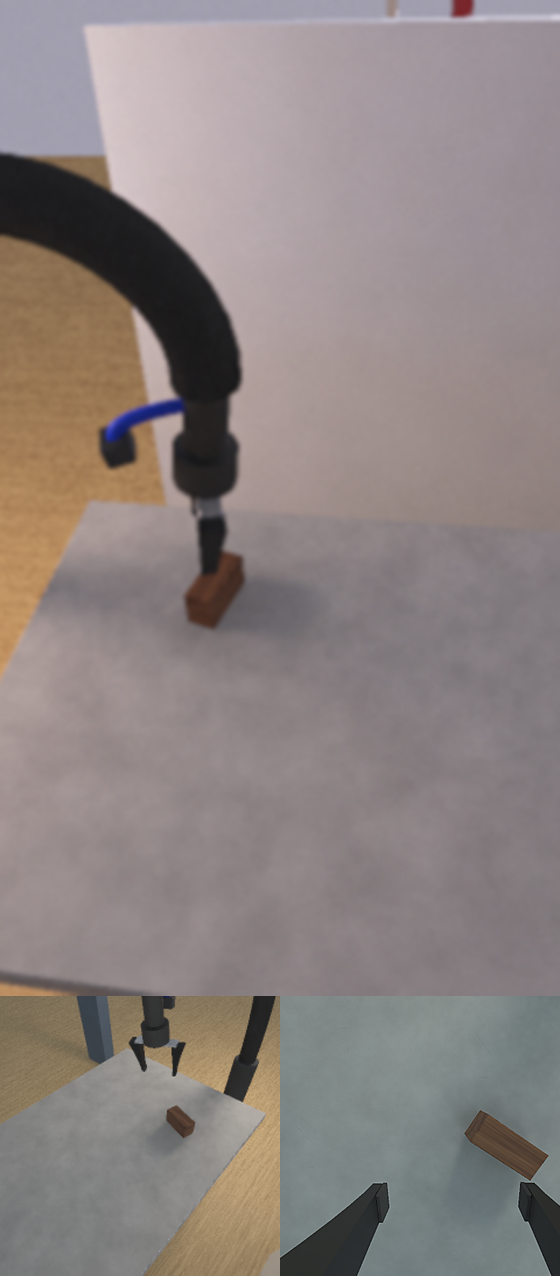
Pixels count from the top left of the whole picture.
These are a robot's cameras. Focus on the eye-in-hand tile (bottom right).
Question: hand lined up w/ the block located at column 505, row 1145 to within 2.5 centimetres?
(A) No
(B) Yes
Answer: (A) No

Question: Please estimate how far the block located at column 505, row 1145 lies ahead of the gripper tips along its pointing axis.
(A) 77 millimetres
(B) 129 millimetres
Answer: (B) 129 millimetres

